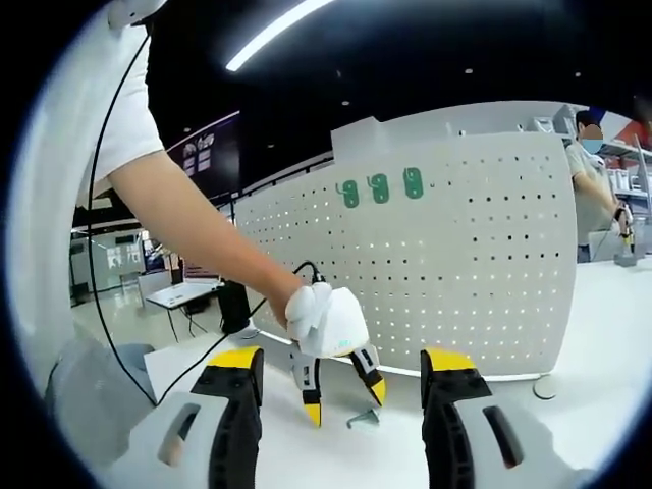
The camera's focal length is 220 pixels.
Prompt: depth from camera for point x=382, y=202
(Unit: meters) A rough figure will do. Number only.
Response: 0.31

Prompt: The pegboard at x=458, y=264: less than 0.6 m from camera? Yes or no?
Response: yes

